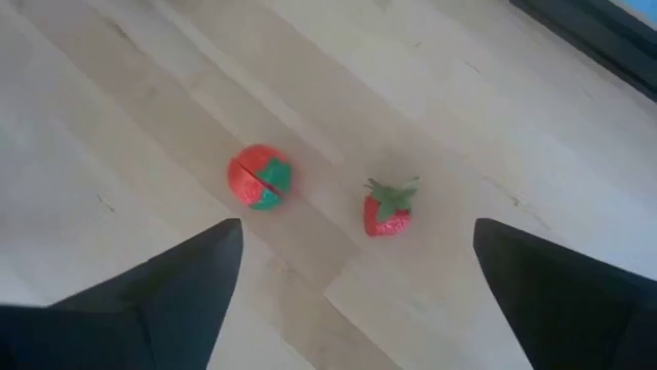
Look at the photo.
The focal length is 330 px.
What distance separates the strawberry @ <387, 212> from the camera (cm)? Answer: Roughly 21.2 cm from the viewpoint.
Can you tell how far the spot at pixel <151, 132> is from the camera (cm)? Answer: I'd estimate 27.4 cm.
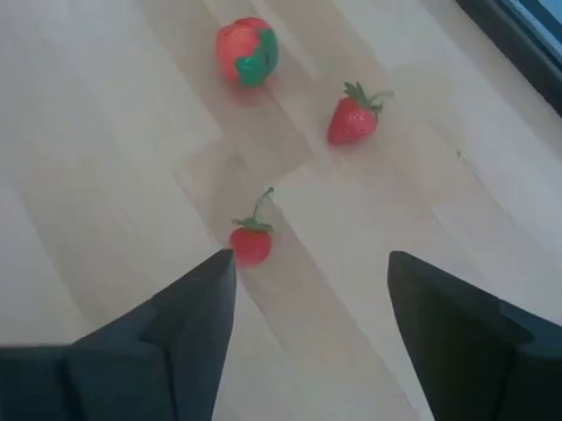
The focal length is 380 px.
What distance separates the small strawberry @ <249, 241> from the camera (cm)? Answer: Roughly 24.2 cm from the viewpoint.
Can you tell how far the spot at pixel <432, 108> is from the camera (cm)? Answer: I'd estimate 29.7 cm.
